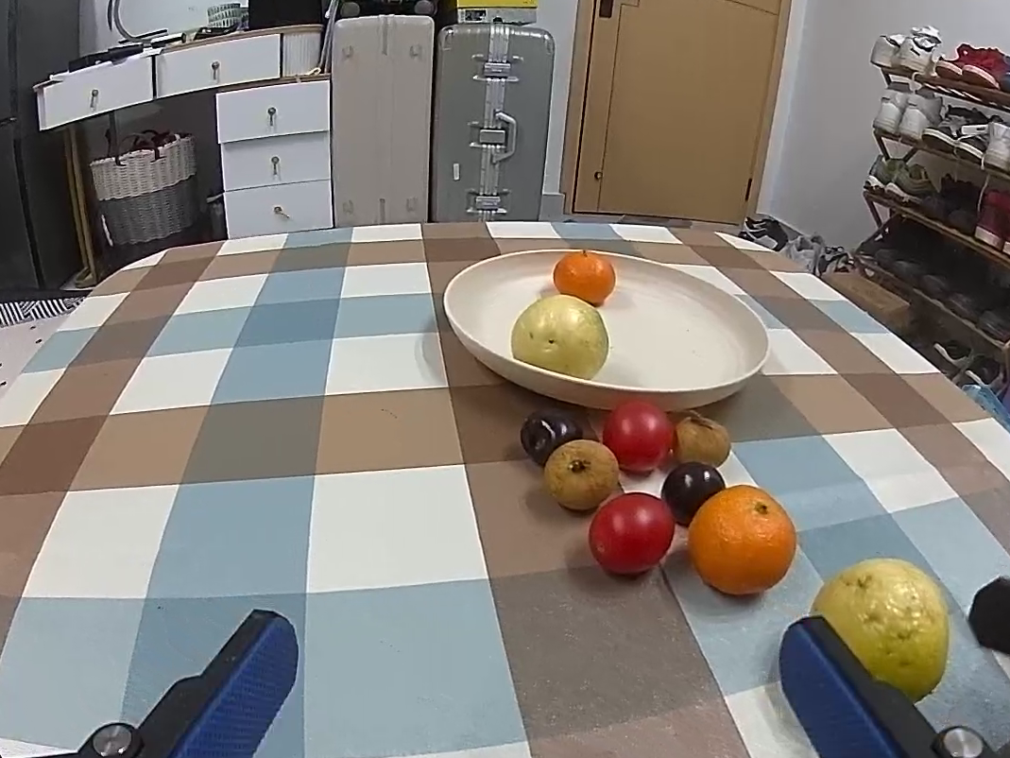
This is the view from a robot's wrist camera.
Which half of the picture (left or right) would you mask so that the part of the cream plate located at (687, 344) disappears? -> right
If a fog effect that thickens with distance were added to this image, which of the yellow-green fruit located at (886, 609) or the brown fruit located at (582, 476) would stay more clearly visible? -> the yellow-green fruit
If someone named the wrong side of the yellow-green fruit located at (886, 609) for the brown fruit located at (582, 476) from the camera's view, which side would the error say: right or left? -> right
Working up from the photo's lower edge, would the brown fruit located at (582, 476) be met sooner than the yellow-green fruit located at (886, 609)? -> no
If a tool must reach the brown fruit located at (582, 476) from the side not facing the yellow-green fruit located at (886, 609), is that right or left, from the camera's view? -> left
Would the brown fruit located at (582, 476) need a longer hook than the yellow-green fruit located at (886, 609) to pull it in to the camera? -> yes
